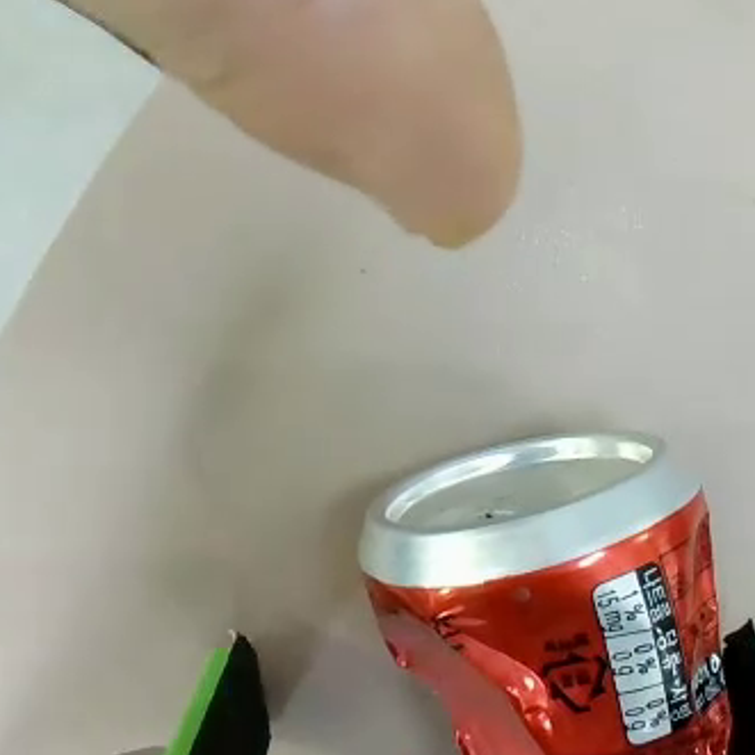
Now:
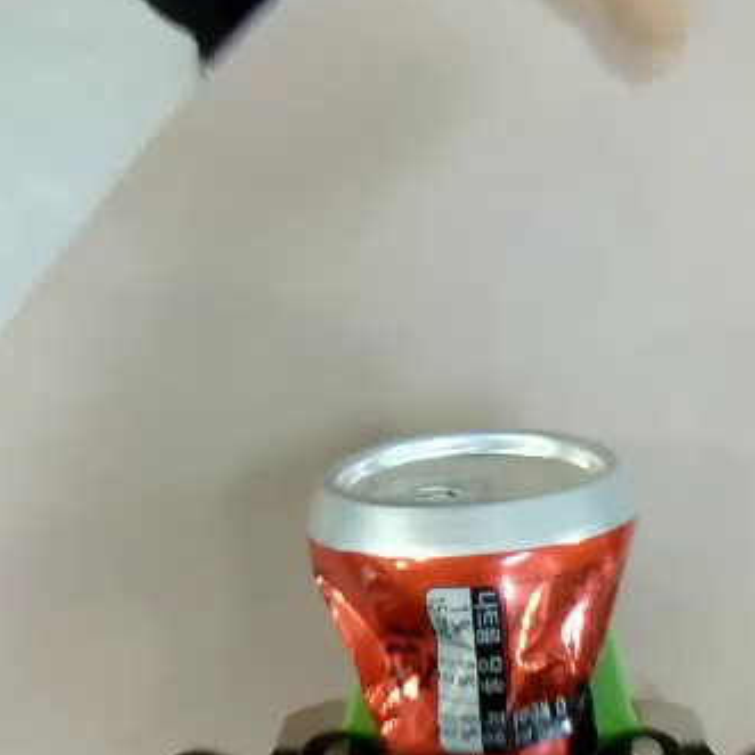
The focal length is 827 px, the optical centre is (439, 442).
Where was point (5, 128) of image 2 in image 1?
[13, 195]
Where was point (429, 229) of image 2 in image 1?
[374, 301]
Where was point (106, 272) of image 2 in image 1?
[5, 407]
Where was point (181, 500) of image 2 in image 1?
[135, 656]
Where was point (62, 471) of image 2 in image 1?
[2, 633]
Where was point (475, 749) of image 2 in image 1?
moved
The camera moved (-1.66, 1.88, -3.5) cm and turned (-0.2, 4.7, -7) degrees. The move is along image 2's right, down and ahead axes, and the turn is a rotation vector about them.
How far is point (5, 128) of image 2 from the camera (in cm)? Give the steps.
Same point in image 1: (13, 195)
Lens distortion: too large to triangulate
Estimated depth ≈ 97.3 cm
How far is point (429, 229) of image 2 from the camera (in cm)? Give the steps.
Same point in image 1: (374, 301)
Lens distortion: small
Corrected for the turn = (374, 301) rotated by (0.2, -4.7, 7) degrees = (323, 286)
Parallax in x = 323 - 429 = -106 px
Pixels from centre = 323 - 439 = -116 px
Depth = (focal length · move right - pixels from centre · move ahead) / parallax = (827 · (-1.66) - (-116) · (-3.5)) / (-106) = (-1372.82 - 406) / (-106) = -1778.82 / (-106) = 16.8 cm
